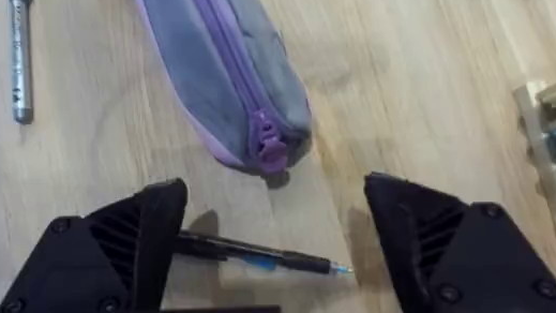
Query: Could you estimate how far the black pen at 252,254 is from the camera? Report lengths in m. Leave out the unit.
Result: 0.275
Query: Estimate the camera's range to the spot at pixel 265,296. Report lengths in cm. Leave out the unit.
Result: 27.7
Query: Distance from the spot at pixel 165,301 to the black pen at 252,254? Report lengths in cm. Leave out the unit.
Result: 6.9
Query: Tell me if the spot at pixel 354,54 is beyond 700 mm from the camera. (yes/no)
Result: no
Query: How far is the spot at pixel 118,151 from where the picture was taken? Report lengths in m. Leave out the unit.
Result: 0.292
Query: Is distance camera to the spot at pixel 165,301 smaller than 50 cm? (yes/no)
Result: yes
